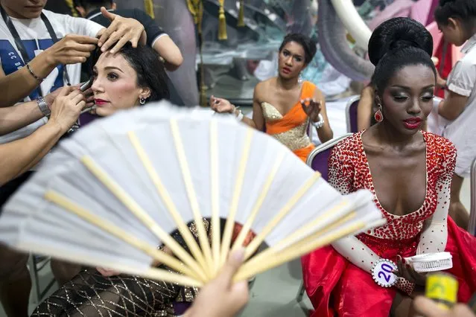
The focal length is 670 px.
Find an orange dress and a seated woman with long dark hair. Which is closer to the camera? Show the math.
Orange dress: pixel (291, 124), depth ~ 383.9 cm
Seated woman with long dark hair: pixel (104, 283), depth ~ 233.8 cm
Comparison: 233.8 < 383.9
Answer: seated woman with long dark hair
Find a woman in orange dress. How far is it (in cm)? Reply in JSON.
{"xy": [287, 100], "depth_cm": 386.0}
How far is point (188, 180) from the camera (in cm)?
173.5
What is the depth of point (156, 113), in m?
1.743
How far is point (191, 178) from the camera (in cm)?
175.7
